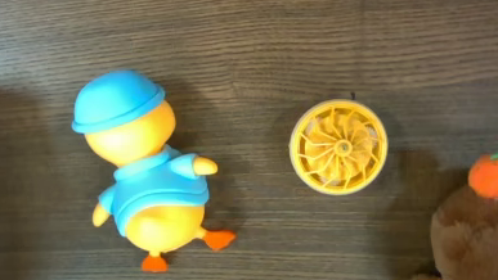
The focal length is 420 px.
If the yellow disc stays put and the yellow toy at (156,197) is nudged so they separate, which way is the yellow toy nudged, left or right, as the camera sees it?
left
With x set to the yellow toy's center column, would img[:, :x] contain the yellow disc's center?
no
